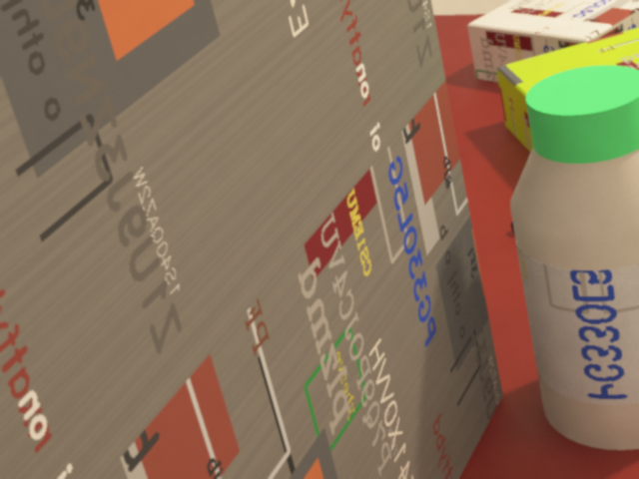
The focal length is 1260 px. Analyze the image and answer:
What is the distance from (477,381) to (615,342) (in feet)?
0.15

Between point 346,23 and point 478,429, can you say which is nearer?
point 346,23

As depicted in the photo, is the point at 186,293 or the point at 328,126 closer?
the point at 186,293

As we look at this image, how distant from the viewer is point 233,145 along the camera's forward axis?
23.3 cm

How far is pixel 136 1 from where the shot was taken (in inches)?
8.09

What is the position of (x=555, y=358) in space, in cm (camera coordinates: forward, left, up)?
(33.1, -6.2, -3.2)

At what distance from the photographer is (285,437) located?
0.25m

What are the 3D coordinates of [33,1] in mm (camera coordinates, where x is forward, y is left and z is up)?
(184, 42, 35)

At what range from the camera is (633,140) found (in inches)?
11.94

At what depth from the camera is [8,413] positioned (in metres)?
0.18

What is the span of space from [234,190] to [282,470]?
0.06 m

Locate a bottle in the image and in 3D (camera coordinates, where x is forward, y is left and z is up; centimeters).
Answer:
(583,251), at (30.8, -6.5, -0.3)

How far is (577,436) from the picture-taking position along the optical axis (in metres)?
0.34

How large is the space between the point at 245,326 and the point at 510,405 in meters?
0.14

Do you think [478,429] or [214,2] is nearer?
[214,2]

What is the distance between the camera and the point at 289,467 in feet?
0.84

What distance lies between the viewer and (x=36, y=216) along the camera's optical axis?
0.610 ft

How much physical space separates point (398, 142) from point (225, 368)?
0.09 meters
